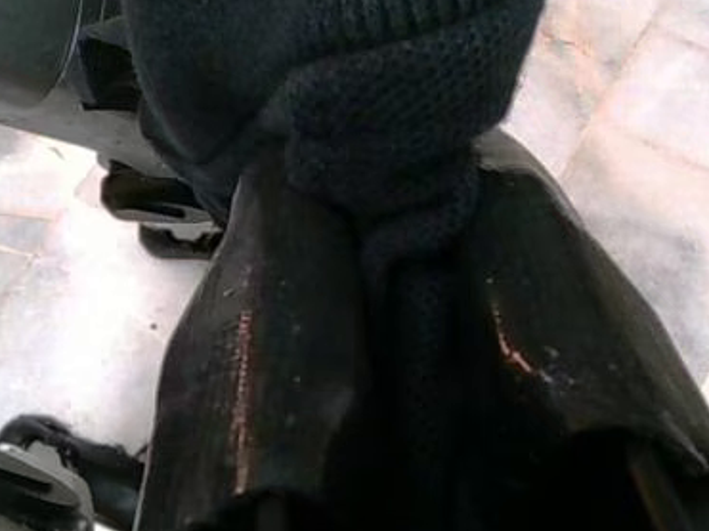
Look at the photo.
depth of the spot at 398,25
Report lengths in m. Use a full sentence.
Relative to the camera, the spot at 398,25 sits at a depth of 0.062 meters.

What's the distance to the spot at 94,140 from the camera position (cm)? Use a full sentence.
From where the picture was taken, the spot at 94,140 is about 33.1 centimeters away.

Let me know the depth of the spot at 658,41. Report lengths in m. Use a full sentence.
In this image, the depth of the spot at 658,41 is roughly 0.877 meters.

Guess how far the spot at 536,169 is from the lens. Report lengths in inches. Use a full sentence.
The range from the camera to the spot at 536,169 is 2.9 inches.

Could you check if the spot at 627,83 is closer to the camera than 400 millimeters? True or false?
False

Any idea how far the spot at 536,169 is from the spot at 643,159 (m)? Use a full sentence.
The actual distance between the spot at 536,169 and the spot at 643,159 is close to 0.832 meters.

